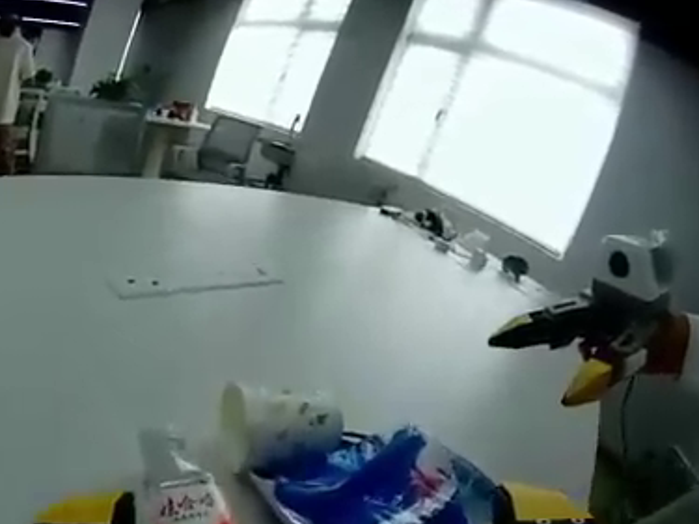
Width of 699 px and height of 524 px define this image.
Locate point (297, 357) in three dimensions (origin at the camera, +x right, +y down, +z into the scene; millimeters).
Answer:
(-61, 111, 449)

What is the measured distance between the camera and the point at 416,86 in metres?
2.764

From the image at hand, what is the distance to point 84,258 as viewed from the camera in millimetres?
464

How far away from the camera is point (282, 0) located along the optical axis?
359.0 cm

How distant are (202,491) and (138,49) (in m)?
7.134

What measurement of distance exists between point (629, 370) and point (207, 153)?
10.516 ft

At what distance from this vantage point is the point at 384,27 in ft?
9.389

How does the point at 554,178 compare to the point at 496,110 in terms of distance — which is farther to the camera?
the point at 496,110

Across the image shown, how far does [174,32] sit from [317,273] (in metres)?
5.840

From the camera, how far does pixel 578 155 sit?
82.75 inches

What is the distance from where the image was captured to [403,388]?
0.470m

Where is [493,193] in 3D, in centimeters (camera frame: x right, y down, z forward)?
(95.1, -47.6, 247.1)

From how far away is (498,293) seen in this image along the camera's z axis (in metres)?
1.208

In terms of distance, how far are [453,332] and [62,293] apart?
0.647 metres

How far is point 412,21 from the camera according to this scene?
2.737m

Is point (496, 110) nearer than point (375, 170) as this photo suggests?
Yes

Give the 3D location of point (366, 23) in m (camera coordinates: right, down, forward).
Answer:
(0.188, -2.080, 2.959)

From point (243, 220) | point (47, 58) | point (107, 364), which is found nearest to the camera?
point (107, 364)

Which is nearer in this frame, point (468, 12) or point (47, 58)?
point (468, 12)

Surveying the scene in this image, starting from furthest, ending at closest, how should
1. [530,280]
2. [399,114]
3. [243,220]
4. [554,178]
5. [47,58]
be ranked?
[47,58] → [399,114] → [554,178] → [530,280] → [243,220]

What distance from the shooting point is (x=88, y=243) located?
50.5 cm

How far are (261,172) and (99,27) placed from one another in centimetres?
369.1

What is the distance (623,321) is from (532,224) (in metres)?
2.234
